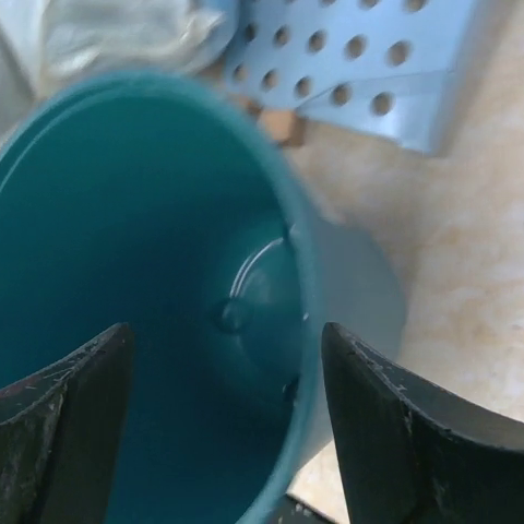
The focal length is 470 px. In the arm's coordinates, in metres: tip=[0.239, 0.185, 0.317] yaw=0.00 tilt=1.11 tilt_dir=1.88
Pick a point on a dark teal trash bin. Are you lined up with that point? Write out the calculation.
Dark teal trash bin: at (144, 224)
Spot straight below the gripper: (412, 336)
Error right in the picture ≈ -0.161 m
Error up in the picture ≈ 0.083 m
Picture right, in the arm's axes = (cos(yaw), sin(yaw)) = (cos(0.00), sin(0.00)) = (1.000, 0.000)
Picture up, in the arm's axes = (-sin(yaw), cos(yaw)) = (0.000, 1.000)
Move = error right × picture right + error up × picture up = -0.161 × (1.000, 0.000) + 0.083 × (0.000, 1.000) = (-0.161, 0.083) m
New position = tip + move = (0.239, 0.185) + (-0.161, 0.083) = (0.078, 0.268) m
Distance to move = √((-0.161)² + 0.083²) = 0.181 m
Lined up (within 0.02 m)? 0.181 ≥ 0.02, so no
